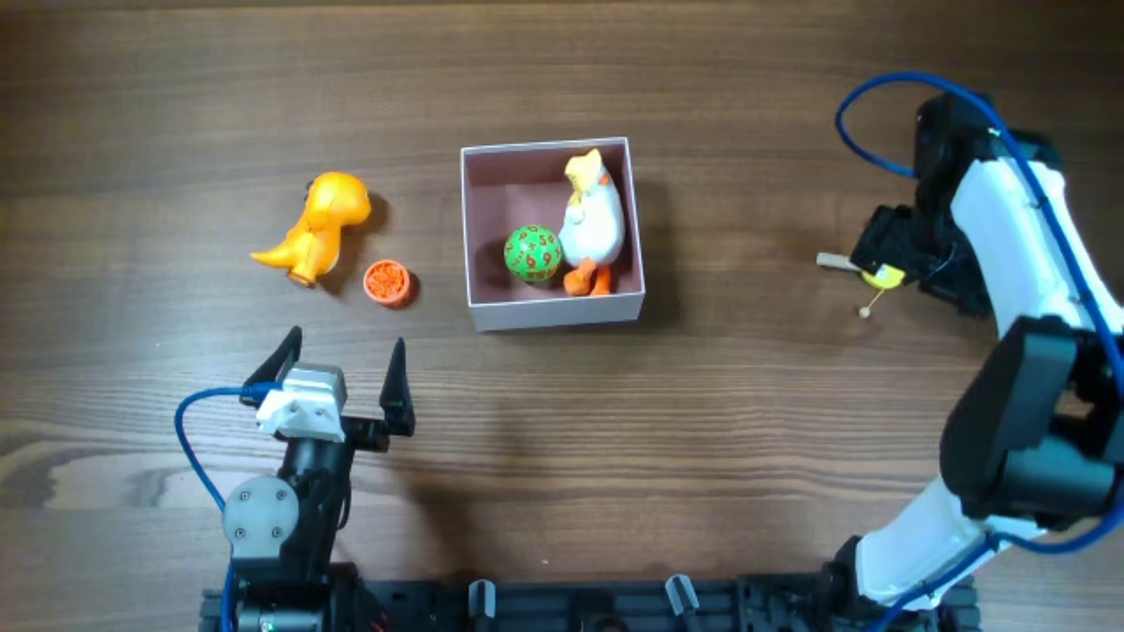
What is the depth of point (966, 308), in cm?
76.8
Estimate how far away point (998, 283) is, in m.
0.54
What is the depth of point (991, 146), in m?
0.60
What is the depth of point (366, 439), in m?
0.69
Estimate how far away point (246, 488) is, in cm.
59.7
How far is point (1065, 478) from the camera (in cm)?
47.6
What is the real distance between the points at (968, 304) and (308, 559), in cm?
64.3
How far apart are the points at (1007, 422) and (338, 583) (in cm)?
50.3
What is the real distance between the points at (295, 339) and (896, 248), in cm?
58.5
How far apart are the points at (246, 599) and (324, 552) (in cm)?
6.7
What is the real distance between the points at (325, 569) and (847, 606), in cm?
45.6
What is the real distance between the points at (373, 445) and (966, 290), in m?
0.57
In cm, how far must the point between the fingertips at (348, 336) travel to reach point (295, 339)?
4.9
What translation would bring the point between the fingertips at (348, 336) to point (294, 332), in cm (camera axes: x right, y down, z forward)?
-4.8, -0.3, -0.9
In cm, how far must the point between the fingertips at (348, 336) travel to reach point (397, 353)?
5.6
